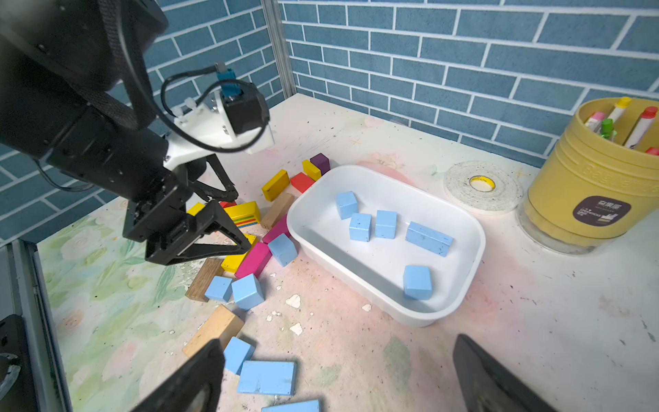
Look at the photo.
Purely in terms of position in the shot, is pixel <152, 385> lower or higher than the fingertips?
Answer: Lower.
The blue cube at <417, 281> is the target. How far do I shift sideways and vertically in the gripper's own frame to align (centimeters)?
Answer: Right 10.5 cm; down 11.4 cm.
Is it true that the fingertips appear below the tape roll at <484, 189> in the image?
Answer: Yes.
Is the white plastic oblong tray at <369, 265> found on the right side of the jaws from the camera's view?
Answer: Yes.
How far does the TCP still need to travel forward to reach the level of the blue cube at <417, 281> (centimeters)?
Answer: 16.6 cm.
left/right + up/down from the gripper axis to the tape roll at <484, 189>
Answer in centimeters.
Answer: Right 26.8 cm; down 6.2 cm.
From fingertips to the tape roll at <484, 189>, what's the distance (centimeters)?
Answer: 42.9 cm.
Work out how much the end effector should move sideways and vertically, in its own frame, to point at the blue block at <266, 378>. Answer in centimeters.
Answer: Left 7.6 cm; down 18.2 cm.
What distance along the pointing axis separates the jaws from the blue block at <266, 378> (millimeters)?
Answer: 92 mm.
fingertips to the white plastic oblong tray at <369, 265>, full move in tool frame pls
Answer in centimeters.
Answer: Right 5.2 cm; down 13.3 cm; forward 21.8 cm.
